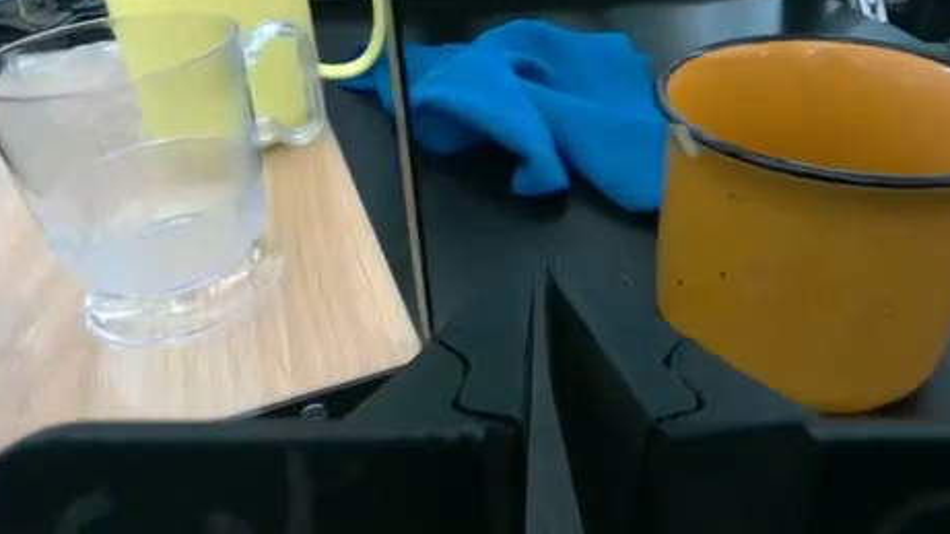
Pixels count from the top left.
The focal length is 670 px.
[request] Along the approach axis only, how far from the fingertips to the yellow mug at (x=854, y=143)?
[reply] 14.4 cm.
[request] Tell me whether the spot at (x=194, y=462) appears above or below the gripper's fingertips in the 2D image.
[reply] Below.
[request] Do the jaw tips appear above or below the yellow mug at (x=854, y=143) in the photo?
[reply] Below.
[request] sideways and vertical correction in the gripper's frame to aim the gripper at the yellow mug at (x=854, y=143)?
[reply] 13.2 cm right, then 2.1 cm down.
